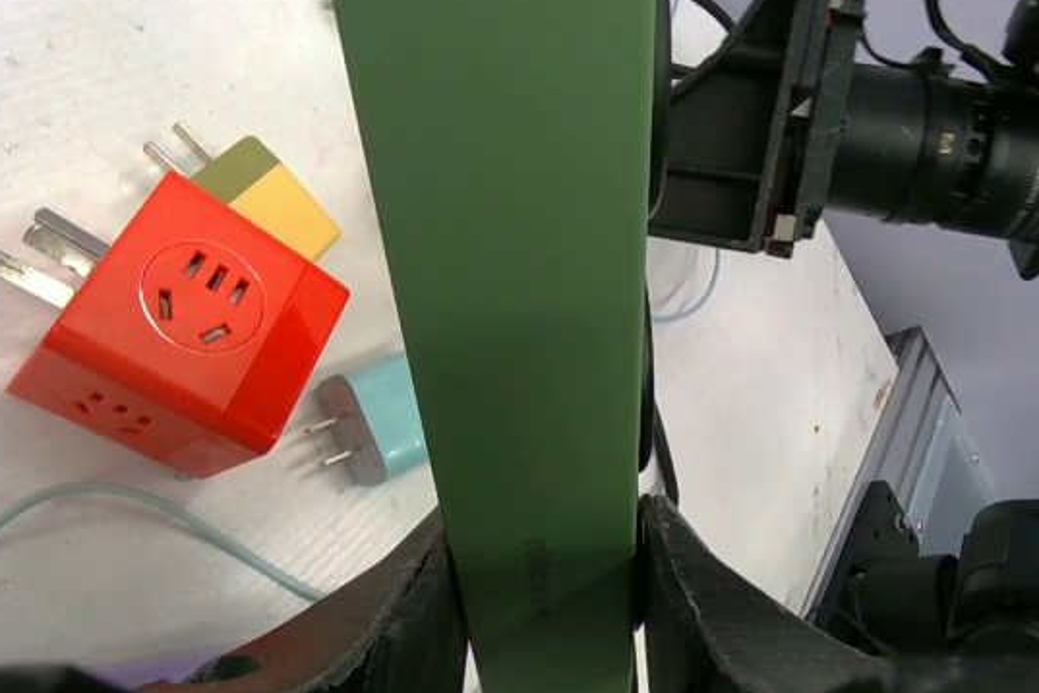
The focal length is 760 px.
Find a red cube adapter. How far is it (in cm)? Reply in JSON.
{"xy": [186, 345], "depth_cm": 19.3}
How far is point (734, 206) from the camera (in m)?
0.256
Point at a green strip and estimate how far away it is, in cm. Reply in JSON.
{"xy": [496, 30], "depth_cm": 6.7}
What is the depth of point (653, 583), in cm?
10.7
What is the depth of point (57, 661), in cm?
20.6
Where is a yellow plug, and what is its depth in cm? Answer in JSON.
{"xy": [246, 175], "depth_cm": 24.9}
